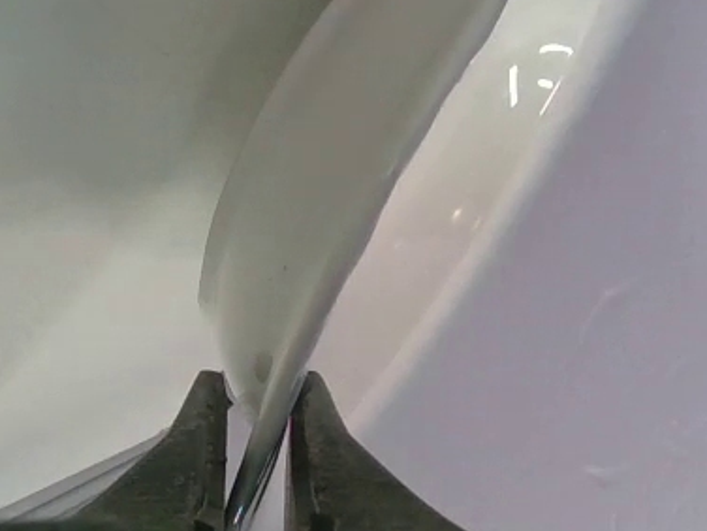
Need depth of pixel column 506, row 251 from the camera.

37.2 cm

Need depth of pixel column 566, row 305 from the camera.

37.0 cm

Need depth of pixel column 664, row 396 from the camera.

36.1 cm

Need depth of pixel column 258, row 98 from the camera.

16.3 cm

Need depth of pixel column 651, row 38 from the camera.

34.9 cm

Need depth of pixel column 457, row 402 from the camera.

38.8 cm

